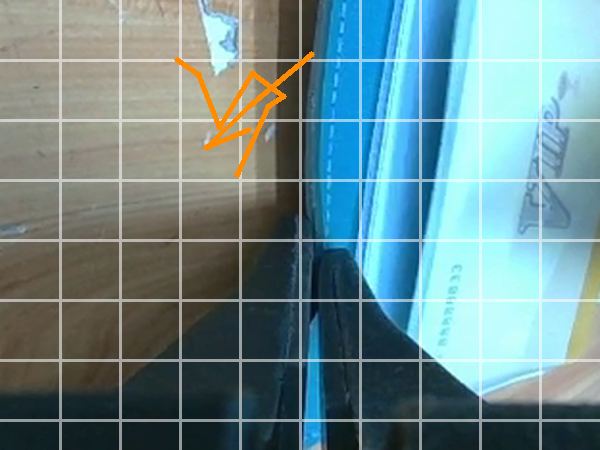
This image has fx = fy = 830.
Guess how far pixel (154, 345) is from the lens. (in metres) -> Around 0.133m.
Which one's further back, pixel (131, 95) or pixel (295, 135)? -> Pixel (295, 135) is more distant.
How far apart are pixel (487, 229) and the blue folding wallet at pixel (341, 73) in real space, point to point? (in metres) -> roughly 0.047m
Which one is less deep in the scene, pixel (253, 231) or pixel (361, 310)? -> pixel (361, 310)
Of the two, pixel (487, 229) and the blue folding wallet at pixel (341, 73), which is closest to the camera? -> The blue folding wallet at pixel (341, 73).
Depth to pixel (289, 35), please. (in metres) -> Its depth is about 0.146m.
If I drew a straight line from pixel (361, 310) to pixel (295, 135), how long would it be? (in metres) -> Close to 0.051m.
